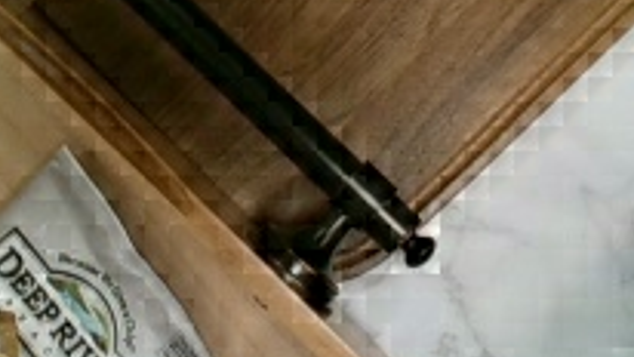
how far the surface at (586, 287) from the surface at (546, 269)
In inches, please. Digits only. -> 0.9
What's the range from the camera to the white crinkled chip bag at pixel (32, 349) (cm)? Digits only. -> 43.8
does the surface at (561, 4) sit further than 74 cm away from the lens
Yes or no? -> No.
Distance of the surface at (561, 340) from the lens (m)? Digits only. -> 0.492
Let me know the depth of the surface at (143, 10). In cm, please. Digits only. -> 41.4
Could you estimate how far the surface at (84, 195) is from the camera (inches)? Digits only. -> 17.9
